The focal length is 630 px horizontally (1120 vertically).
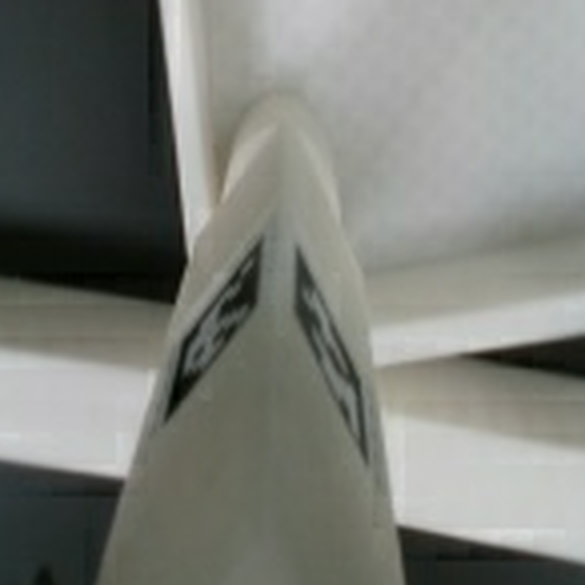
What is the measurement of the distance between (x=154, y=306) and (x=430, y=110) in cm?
9.2

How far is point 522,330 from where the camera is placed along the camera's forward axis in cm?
17.8

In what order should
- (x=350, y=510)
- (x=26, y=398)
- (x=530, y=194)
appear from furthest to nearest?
(x=530, y=194) → (x=26, y=398) → (x=350, y=510)

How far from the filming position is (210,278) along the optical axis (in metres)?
0.111

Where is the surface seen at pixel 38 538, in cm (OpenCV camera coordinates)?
(-9.1, 4.9, 22.5)

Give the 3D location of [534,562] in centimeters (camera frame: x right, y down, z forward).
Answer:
(8.6, 5.4, 22.8)

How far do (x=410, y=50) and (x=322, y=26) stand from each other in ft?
0.087

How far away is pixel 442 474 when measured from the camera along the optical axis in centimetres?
18.5

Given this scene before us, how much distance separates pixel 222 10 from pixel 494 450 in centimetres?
10.7

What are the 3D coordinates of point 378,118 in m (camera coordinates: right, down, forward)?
(0.026, -0.030, 0.192)

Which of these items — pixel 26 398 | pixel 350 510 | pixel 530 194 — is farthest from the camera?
pixel 530 194

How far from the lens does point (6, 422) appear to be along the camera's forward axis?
0.582ft

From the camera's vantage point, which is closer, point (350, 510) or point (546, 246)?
point (350, 510)

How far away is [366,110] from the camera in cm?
19.1

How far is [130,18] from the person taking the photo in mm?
186

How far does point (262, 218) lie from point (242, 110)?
0.076 m

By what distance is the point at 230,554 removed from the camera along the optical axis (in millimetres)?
63

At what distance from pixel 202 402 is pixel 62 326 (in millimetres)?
111

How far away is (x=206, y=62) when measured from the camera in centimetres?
18.7

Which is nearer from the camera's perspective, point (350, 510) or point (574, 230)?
point (350, 510)

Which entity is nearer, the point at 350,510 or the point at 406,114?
the point at 350,510

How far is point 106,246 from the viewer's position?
0.201 metres
